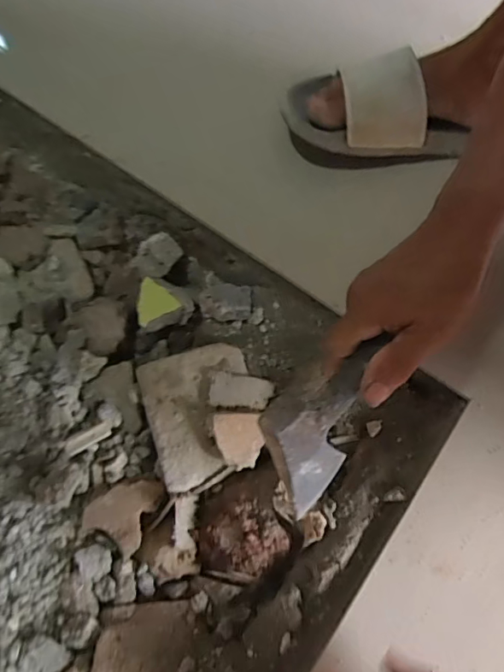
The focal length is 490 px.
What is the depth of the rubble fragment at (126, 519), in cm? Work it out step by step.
Edges: (160, 482), (122, 558)
Actual span ≈ 7.0 cm
Apparent span = √((160 - 122)² + (558 - 482)²) = 85 px
Distance = focal length × actual span / apparent span = 490 × 7.0 / 85 = 40.4 cm
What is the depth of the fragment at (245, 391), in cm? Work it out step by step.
Edges: (209, 386), (273, 395)
Actual span ≈ 5.9 cm
Apparent span = √((273 - 209)² + (395 - 386)²) = 65 px
Distance = focal length × actual span / apparent span = 490 × 5.9 / 65 = 44.5 cm
